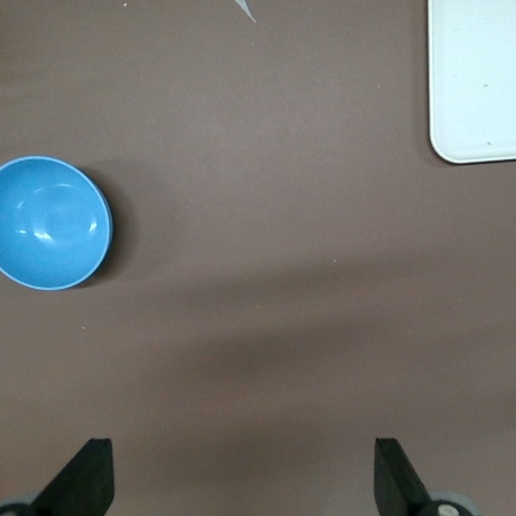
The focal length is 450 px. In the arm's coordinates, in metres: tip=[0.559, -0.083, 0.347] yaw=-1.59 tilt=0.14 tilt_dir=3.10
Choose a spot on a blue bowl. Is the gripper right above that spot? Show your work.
Blue bowl: pixel (44, 218)
Spot straight below the gripper: (264, 265)
Error right in the picture ≈ -0.239 m
Error up in the picture ≈ 0.059 m
Picture right, in the arm's axes = (cos(yaw), sin(yaw)) = (cos(-1.59), sin(-1.59)) = (-0.019, -1.000)
Picture up, in the arm's axes = (-sin(yaw), cos(yaw)) = (1.000, -0.019)
Move = error right × picture right + error up × picture up = -0.239 × (-0.019, -1.000) + 0.059 × (1.000, -0.019) = (0.064, 0.238) m
New position = tip + move = (0.559, -0.083) + (0.064, 0.238) = (0.623, 0.155) m
Length of the move = √(0.064² + 0.238²) = 0.246 m
Lined up (within 0.02 m)? 0.246 ≥ 0.02, so no
